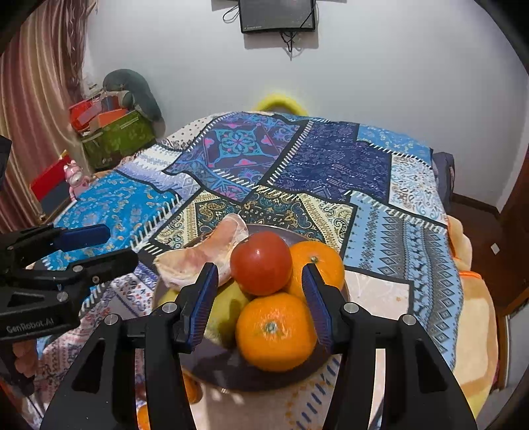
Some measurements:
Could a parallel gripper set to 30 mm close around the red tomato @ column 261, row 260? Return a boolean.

False

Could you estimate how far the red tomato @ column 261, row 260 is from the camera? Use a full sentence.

The camera is separated from the red tomato @ column 261, row 260 by 140 mm.

